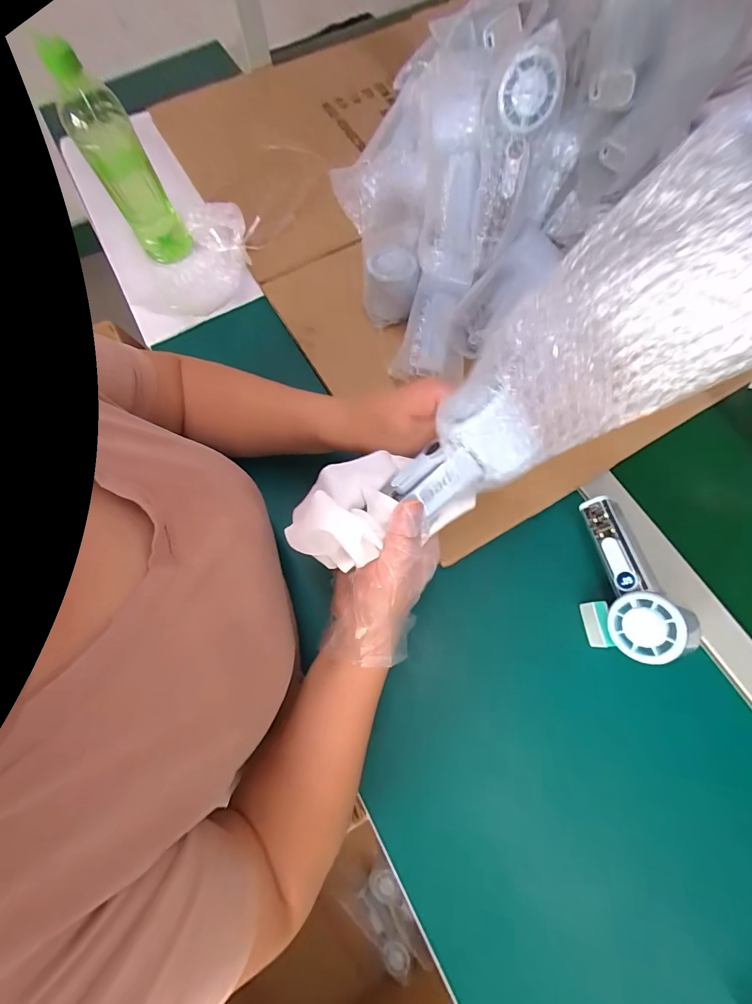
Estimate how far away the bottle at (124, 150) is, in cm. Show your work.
Edge pixels: (38, 35), (186, 258)
Actual size ≈ 32.2 cm
Size in pixels = sqrt((186 - 38)^2 + (258 - 35)^2) = 268 px
Focal length ≈ 400 px
Depth = focal length * actual size / size in pixels = 400 * 32.2 / 268 = 48.1 cm
